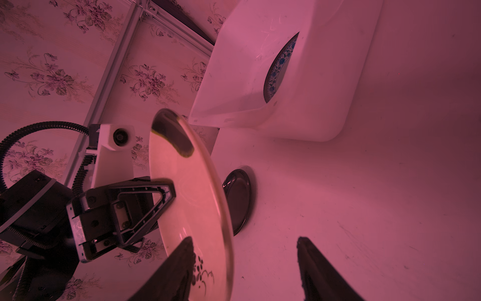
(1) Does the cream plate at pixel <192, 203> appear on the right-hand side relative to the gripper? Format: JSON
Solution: {"estimate": false}
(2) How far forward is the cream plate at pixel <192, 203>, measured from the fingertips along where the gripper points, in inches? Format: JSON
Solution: {"estimate_in": 2.2}
